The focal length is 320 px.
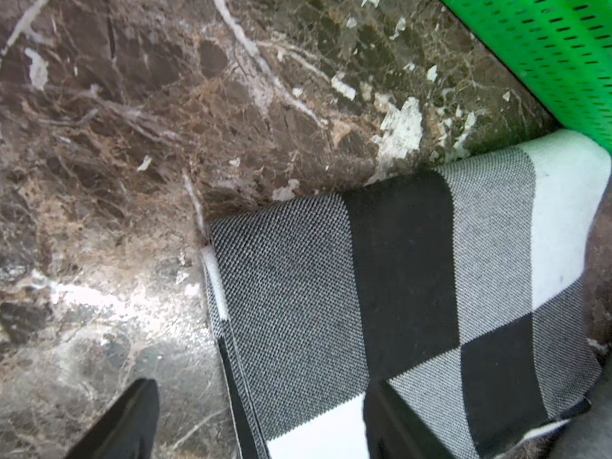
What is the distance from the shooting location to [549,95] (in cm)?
24.8

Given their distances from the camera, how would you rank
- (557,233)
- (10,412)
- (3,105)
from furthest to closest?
(557,233) → (10,412) → (3,105)

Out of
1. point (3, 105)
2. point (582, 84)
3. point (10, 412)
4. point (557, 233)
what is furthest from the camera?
point (557, 233)

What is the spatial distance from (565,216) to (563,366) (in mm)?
121

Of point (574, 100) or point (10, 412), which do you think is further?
point (574, 100)

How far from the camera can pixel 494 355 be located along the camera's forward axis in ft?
0.854

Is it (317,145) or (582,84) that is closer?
(317,145)

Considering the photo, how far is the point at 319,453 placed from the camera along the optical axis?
0.684 feet

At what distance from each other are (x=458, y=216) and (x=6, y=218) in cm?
25.2

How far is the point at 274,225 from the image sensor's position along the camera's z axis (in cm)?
16.9

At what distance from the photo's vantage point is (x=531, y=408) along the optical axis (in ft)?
0.934

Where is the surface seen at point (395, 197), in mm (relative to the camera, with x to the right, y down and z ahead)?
(51, -18, 199)

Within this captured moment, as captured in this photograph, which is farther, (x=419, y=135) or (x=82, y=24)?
(x=419, y=135)

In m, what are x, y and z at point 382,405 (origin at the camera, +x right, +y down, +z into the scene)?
(0.019, 0.043, 0.089)

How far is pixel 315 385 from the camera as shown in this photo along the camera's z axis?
0.650ft

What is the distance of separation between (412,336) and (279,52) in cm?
18.6

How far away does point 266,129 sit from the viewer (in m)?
0.179

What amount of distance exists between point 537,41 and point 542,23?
0.016 meters

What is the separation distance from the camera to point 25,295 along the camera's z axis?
0.457ft

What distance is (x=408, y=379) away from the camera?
22.8 centimetres

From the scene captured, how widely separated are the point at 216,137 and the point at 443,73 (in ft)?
0.532

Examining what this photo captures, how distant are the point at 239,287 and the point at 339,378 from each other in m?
0.089

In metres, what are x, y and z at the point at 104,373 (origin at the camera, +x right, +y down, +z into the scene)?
(-0.110, 0.073, 0.162)
